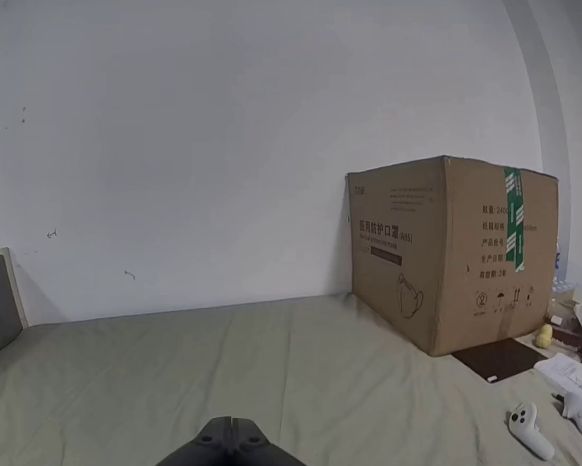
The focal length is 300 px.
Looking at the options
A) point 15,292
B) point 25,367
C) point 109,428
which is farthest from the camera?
point 15,292

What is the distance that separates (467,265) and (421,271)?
13.1 centimetres

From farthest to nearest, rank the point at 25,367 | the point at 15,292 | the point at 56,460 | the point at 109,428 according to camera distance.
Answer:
the point at 15,292, the point at 25,367, the point at 109,428, the point at 56,460

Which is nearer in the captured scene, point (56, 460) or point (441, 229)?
point (56, 460)

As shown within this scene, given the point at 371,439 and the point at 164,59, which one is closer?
the point at 371,439

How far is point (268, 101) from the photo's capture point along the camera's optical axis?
1.15 metres

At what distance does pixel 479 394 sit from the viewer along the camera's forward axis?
0.51 metres

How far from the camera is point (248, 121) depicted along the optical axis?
44.78 inches

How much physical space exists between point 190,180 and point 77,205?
48.5 centimetres

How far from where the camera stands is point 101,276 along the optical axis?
1.05 metres

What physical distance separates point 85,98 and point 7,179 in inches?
20.07

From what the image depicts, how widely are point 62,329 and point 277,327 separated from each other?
0.87 metres

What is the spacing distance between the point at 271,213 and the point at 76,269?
84.7 cm

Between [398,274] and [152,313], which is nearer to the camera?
[398,274]

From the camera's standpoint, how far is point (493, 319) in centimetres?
72.1

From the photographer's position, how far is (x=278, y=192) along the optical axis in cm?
118.8

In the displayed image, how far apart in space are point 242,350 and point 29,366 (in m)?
0.69

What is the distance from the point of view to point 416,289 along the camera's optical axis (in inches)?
31.27

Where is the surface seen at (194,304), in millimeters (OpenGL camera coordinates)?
(-388, -284, -1150)

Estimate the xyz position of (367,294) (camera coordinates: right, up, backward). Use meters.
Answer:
(0.296, -0.224, -1.125)

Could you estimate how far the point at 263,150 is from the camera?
1159 mm

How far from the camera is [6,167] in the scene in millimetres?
912

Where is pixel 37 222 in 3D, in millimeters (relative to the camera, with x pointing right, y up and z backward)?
(-1055, 103, -971)
